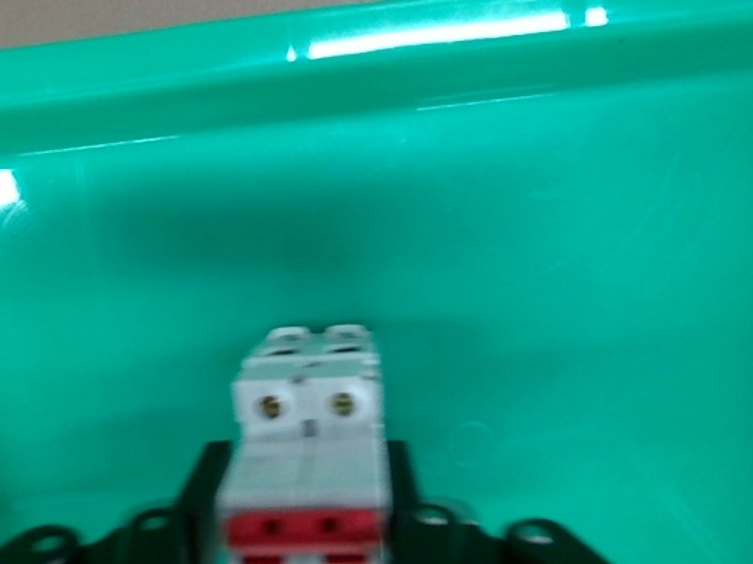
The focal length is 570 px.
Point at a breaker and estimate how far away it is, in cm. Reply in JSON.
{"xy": [303, 503], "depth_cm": 11.7}
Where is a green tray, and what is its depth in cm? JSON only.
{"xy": [539, 181], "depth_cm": 16.9}
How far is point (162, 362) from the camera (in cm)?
18.4
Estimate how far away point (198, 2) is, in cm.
16.2
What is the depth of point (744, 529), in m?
0.189
